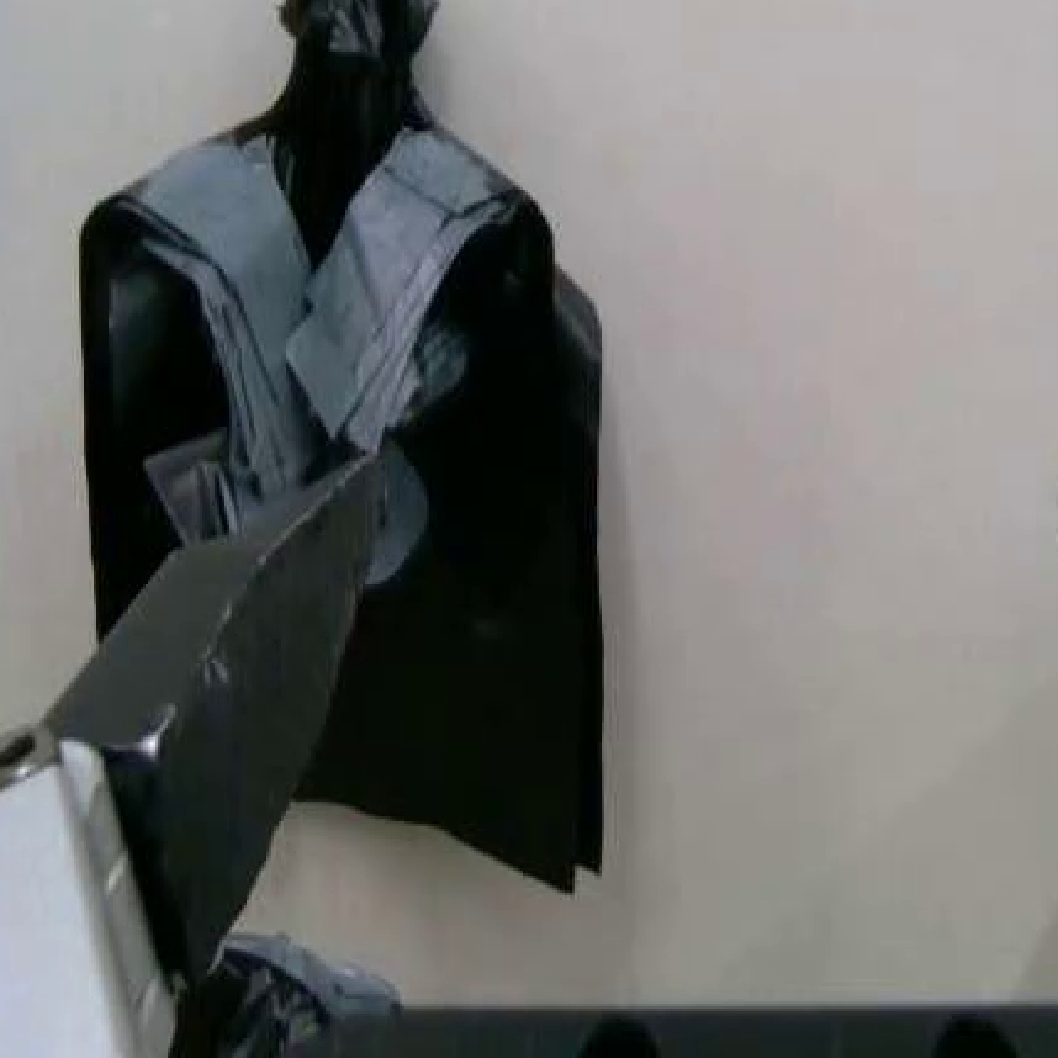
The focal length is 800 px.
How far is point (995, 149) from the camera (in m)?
0.451
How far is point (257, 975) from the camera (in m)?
0.358
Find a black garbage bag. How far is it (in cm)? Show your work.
Position in the image: (358, 255)
Endpoints: (85, 399), (598, 399)
Size in the image = 598 - 85 = 513 px
Real size ≈ 26.1 cm
Depth = focal length × real size / size in the image = 800 × 26.1 / 513 = 40.7 cm
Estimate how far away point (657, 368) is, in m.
0.484
